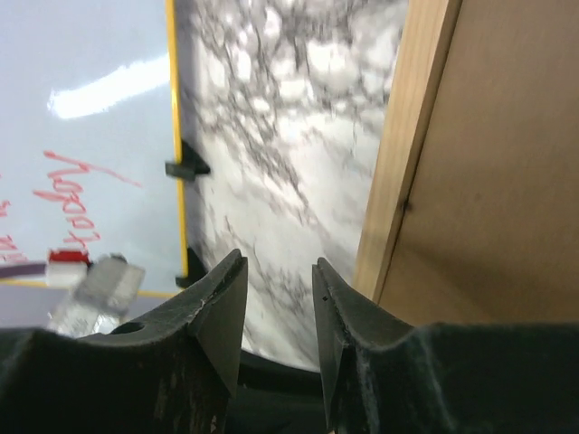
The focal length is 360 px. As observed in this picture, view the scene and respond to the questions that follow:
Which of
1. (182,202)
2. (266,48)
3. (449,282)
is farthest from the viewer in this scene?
(182,202)

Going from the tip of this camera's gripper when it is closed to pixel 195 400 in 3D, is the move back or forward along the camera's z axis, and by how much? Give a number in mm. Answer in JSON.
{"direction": "back", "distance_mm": 68}

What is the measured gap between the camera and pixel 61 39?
283 mm

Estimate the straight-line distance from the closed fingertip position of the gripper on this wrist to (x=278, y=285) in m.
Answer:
0.14

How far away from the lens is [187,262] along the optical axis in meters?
0.42

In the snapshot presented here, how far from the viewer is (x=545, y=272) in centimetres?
11.5

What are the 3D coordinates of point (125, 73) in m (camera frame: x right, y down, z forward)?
(-0.143, -0.125, 0.300)

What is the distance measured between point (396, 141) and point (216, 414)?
11.7 cm

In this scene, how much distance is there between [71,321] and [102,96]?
0.23 metres

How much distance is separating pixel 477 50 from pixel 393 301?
0.12m

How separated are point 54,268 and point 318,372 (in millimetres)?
177

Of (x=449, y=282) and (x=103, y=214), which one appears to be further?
(x=103, y=214)

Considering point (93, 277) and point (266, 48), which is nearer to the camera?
point (93, 277)

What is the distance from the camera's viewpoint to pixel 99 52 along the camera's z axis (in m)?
0.29

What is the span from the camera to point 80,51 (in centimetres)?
28.9

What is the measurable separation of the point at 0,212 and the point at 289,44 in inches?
14.52

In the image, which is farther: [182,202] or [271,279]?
[182,202]

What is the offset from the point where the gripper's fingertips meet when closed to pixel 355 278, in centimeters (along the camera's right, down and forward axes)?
(4.0, 1.2, 4.0)

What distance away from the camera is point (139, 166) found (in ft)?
1.14

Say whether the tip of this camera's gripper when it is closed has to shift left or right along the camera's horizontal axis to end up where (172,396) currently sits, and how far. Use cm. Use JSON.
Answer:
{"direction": "left", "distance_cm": 1.7}

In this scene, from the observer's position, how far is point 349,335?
7.1 centimetres

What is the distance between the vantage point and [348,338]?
7.0 centimetres

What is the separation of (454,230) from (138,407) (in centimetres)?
12.4

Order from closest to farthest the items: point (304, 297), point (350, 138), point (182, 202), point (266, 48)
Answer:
point (350, 138), point (266, 48), point (304, 297), point (182, 202)

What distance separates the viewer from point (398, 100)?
0.451ft

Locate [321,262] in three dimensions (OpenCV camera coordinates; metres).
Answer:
(0.011, 0.017, 0.138)

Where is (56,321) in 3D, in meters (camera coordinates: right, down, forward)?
(-0.104, 0.045, 0.155)
